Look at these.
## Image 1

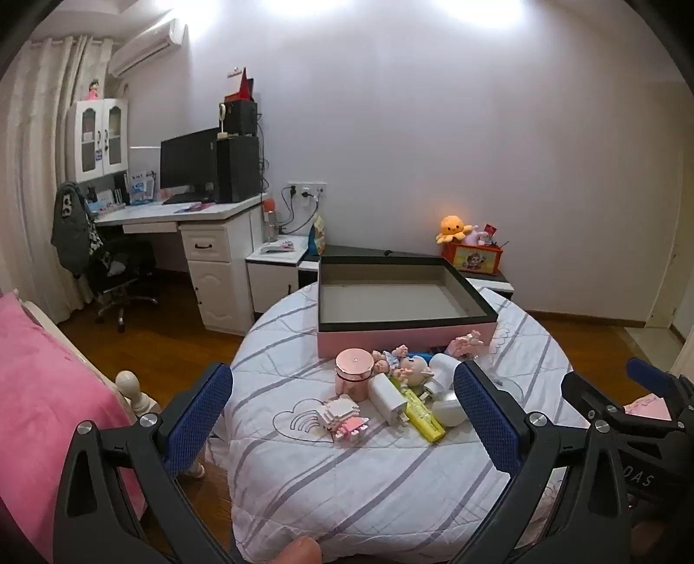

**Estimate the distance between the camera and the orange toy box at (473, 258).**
134.8 cm

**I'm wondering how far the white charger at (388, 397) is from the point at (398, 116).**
149.2 cm

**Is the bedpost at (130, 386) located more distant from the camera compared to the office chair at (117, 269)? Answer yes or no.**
No

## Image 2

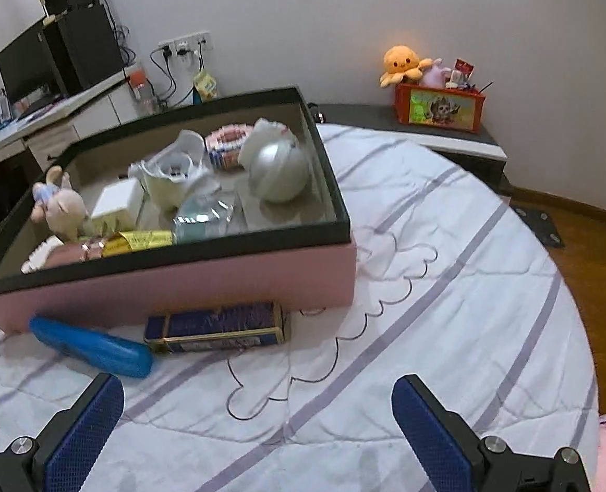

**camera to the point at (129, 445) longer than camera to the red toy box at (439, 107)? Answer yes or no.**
No

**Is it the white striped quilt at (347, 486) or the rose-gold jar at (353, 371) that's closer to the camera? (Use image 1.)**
The white striped quilt

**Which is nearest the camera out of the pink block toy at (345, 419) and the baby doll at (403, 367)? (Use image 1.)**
The pink block toy

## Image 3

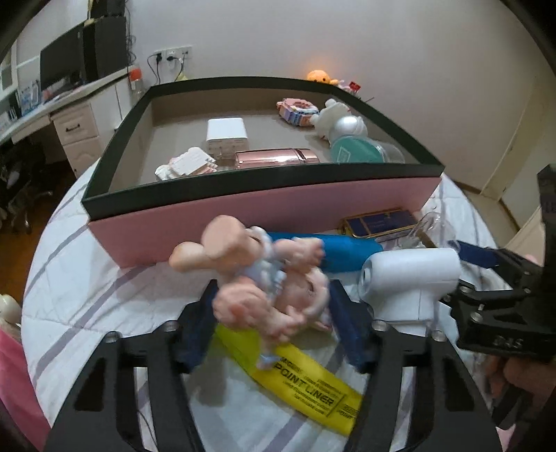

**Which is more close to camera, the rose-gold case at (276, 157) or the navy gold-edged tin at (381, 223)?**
The rose-gold case

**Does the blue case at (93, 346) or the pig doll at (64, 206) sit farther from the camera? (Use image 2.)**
The pig doll

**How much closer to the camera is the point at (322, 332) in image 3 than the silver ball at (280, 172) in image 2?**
11.2 cm

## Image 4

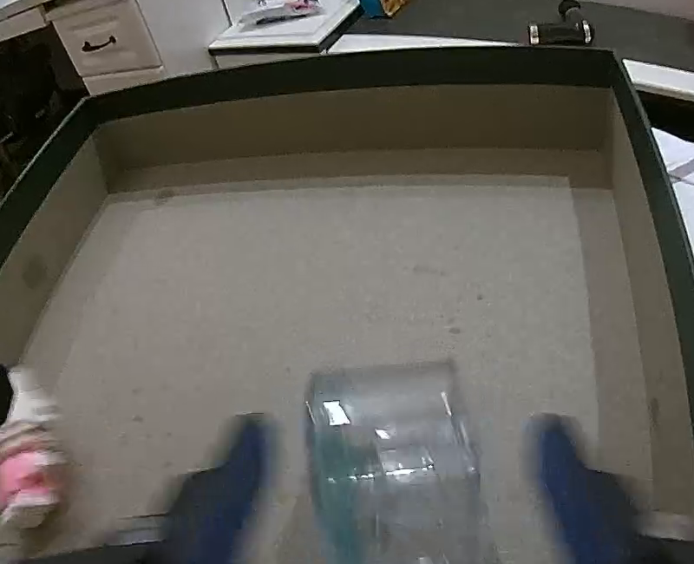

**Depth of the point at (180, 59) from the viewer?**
106.2 cm

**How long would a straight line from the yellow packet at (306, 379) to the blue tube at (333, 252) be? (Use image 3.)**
7.2 cm

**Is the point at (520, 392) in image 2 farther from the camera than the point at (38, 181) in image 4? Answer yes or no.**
No

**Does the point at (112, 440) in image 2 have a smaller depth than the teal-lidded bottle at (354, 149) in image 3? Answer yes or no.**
Yes

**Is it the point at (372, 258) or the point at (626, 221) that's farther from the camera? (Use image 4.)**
The point at (372, 258)

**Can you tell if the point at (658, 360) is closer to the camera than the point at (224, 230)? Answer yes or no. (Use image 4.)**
Yes

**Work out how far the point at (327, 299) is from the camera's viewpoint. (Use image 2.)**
17.4 cm

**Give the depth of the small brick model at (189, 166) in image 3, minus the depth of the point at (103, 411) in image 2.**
6.0 cm

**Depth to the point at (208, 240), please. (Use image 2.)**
14.2 cm

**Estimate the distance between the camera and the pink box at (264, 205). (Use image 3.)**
11.4 cm

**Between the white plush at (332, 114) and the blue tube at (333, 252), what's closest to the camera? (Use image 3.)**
The blue tube

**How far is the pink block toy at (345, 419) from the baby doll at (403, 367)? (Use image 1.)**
10.2 cm

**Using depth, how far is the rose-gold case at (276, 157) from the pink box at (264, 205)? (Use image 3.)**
3.2 cm

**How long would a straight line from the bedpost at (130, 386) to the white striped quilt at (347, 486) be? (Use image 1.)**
57.2 cm

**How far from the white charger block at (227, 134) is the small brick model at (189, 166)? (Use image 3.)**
6.3 cm

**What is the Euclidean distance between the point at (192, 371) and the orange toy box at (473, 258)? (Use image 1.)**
162.9 cm

